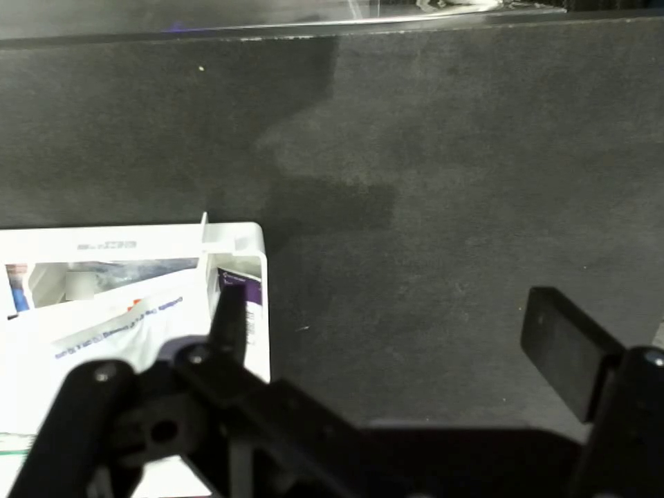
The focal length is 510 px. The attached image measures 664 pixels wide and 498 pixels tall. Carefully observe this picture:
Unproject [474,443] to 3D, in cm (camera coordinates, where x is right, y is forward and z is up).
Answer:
(2.5, 9.2, -3.5)

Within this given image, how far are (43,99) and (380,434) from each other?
0.814 feet

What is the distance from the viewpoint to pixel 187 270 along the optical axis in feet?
0.89

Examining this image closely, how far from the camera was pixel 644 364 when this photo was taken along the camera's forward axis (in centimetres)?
11.7

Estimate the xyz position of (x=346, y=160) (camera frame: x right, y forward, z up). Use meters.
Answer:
(0.008, 0.286, 0.050)

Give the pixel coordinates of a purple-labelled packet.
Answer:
(254,293)

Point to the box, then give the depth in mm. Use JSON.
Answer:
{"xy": [162, 243], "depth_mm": 271}

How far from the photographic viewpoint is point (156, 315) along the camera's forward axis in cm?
27.5

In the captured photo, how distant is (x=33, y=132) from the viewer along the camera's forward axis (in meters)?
0.26

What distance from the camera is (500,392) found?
1.295ft

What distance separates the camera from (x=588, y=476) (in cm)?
7.6

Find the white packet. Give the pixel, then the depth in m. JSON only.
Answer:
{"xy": [106, 342], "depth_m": 0.270}

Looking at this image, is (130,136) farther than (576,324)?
Yes

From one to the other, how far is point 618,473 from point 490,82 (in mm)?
235

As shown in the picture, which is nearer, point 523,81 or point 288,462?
point 288,462

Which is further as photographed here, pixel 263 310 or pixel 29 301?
pixel 263 310

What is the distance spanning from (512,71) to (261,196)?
0.489ft

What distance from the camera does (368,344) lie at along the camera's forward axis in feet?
1.17

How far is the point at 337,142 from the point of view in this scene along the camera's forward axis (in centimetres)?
28.0

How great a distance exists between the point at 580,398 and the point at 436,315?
8.46 inches
